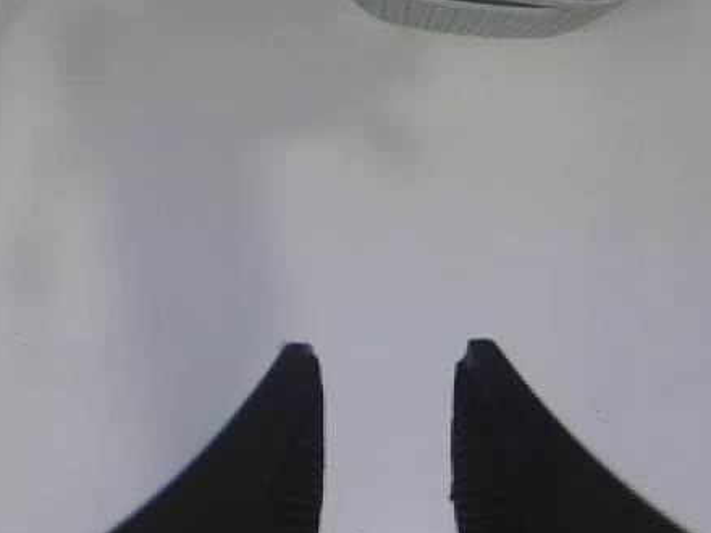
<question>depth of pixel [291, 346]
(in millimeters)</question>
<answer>399 millimeters.</answer>
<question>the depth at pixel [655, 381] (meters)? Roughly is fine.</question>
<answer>0.40 meters.</answer>
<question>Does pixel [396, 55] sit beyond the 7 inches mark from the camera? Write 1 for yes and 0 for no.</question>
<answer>1</answer>
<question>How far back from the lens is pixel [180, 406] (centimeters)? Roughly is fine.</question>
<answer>40 centimeters.</answer>
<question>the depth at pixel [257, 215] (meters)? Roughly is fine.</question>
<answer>0.40 meters.</answer>
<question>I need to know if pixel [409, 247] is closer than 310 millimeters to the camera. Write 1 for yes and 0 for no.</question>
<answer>0</answer>
